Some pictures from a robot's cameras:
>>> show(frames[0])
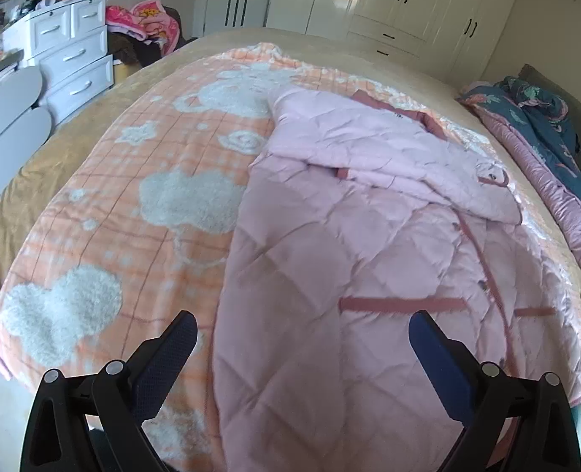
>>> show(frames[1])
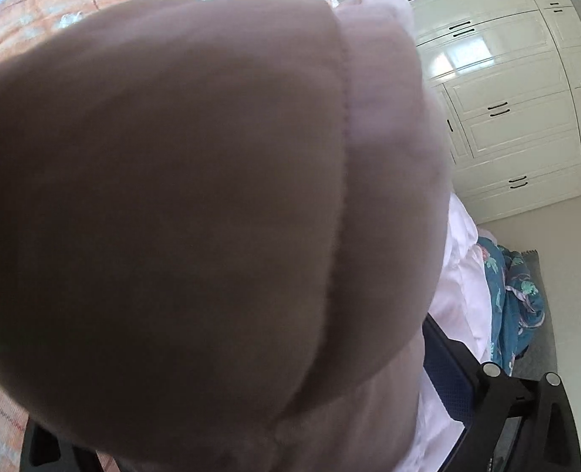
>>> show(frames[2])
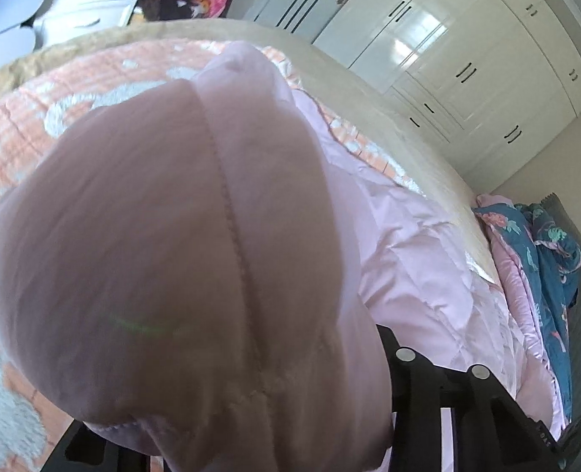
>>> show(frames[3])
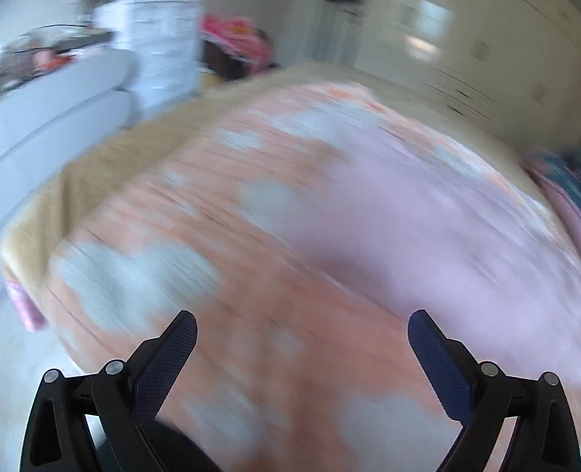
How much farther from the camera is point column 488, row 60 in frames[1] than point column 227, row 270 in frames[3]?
110.9 centimeters

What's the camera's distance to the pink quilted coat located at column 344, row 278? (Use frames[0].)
Approx. 20.8 centimeters

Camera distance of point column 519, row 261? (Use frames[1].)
Approx. 101.5 centimeters

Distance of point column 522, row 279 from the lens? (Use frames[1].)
Approx. 89.0 centimeters

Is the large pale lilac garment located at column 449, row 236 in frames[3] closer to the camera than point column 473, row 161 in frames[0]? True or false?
True

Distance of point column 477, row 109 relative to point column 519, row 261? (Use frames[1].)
Approx. 148.6 centimeters

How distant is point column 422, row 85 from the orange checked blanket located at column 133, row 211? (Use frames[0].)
Approx. 137.6 centimeters

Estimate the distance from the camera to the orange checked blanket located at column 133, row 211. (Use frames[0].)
Approx. 23.9 centimeters

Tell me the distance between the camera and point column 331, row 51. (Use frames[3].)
Approx. 250.2 centimeters

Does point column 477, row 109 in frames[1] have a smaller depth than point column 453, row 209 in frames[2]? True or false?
False

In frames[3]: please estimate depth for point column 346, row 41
Approx. 234.0 centimeters

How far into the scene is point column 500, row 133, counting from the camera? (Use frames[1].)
Approx. 166.9 centimeters

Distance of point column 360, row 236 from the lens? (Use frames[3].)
Approx. 27.1 centimeters

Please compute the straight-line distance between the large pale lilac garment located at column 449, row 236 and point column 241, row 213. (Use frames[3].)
Approx. 25.2 centimeters

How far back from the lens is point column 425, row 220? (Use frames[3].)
Approx. 29.0 centimeters

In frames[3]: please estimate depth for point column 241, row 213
Approx. 26.5 centimeters

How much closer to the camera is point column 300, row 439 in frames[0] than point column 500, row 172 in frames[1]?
177.1 centimeters

